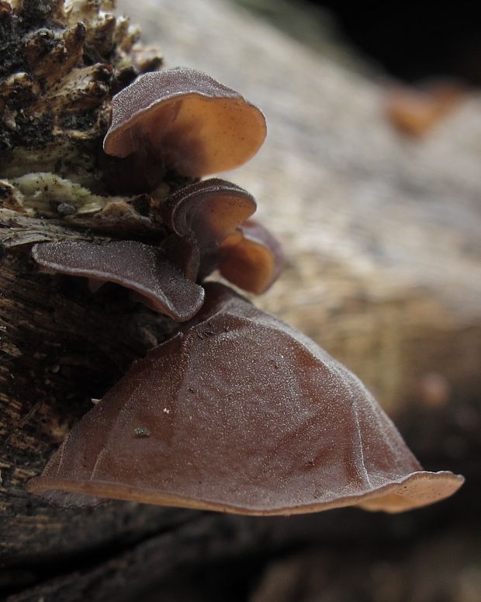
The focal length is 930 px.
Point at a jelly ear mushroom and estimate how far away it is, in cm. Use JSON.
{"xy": [241, 429], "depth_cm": 11.4}
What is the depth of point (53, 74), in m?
0.13
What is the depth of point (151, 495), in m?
0.11
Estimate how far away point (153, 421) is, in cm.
11.4
